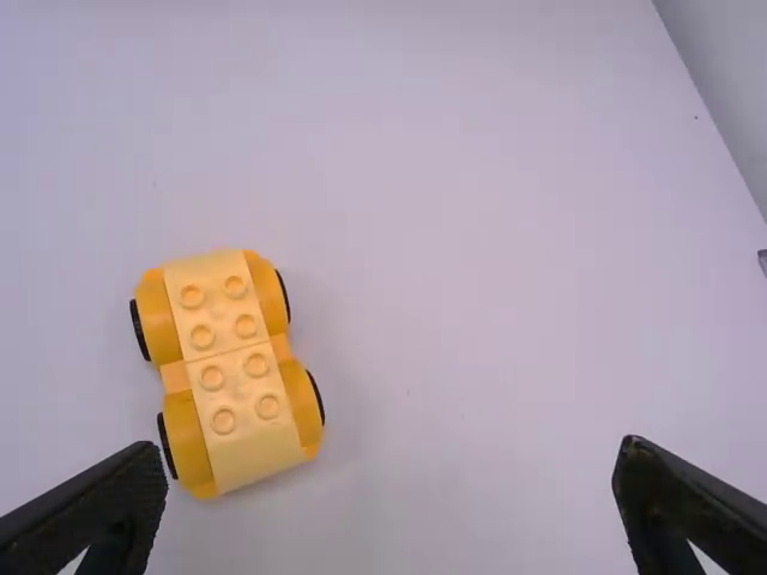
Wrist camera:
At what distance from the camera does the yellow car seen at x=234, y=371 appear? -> around 6.8 inches
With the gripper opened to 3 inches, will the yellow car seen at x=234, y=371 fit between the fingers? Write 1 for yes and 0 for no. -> 1
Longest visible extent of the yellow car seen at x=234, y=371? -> around 3.5 inches
